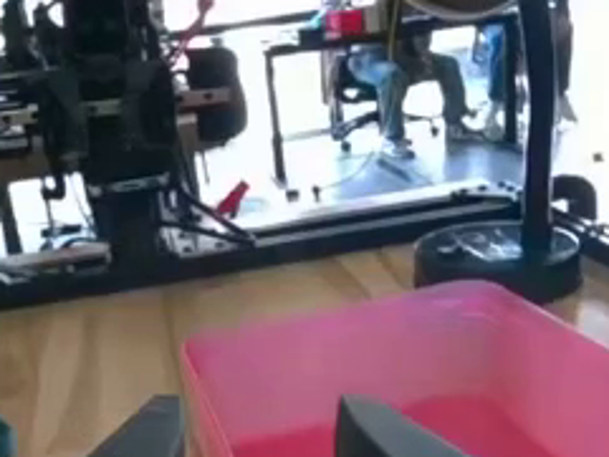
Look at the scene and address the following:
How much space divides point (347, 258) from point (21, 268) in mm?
304

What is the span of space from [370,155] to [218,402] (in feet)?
11.99

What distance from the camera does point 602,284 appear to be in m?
0.66

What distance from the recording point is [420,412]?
0.48 meters

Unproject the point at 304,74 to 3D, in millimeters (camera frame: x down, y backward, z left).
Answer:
(-716, -3970, 16)

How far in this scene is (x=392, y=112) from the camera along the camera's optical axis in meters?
3.97

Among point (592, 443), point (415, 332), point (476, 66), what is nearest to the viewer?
point (592, 443)

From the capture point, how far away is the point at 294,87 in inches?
156.64

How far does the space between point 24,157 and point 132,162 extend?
3.08 inches

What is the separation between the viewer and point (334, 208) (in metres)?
0.85

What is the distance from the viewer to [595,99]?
13.637ft

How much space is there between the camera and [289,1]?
3651 millimetres

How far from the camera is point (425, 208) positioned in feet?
2.72

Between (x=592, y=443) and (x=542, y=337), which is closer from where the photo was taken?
(x=592, y=443)

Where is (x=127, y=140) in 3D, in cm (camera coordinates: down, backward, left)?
(-6.1, -56.4, 12.3)

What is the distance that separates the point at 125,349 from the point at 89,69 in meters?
0.21

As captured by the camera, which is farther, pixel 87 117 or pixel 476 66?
pixel 476 66

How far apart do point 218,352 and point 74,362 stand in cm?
18.5

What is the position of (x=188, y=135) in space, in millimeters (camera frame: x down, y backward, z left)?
(-65, -582, 83)

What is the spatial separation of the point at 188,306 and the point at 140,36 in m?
0.23

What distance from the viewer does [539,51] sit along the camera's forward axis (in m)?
0.61

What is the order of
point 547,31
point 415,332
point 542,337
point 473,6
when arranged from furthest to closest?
point 547,31
point 473,6
point 415,332
point 542,337
